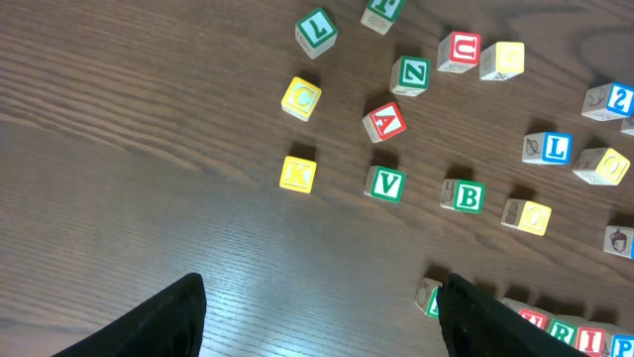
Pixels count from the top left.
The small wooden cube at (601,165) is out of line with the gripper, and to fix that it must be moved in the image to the left.
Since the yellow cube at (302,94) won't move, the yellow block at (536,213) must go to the left in the image to meet it.
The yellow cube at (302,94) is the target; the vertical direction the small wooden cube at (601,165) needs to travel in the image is up.
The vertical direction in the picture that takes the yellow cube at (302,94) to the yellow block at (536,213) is down.
